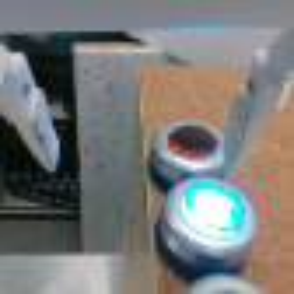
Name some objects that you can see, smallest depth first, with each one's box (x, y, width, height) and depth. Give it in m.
round silver push light: [158, 178, 101, 95], 0.241 m
round silver push light: [150, 119, 74, 67], 0.306 m
speckled gray board: [74, 42, 98, 210], 1.190 m
black keyboard: [7, 119, 73, 91], 1.944 m

